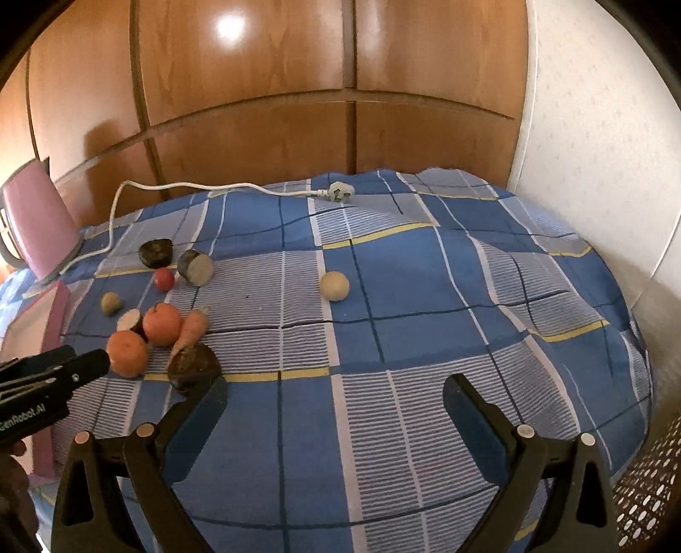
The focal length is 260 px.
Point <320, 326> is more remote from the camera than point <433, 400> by 5.2 cm.
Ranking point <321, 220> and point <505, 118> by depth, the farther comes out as point <505, 118>.
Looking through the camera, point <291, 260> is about 28.2 cm away.
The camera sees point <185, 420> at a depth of 6.9 cm.
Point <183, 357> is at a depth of 17.0 cm.
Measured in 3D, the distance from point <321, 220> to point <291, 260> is 6.5 cm.
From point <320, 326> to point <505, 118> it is 59.0 cm.
